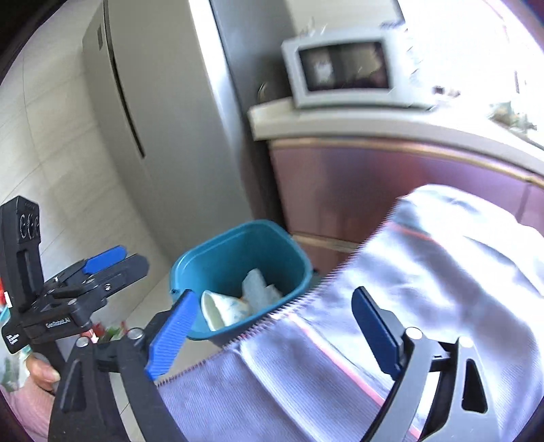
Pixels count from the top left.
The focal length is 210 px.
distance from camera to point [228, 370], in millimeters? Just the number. 133
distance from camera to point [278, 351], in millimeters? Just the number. 139
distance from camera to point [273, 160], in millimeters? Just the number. 557
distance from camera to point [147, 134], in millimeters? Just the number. 600
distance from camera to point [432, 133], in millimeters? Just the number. 296
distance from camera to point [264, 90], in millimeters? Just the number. 530
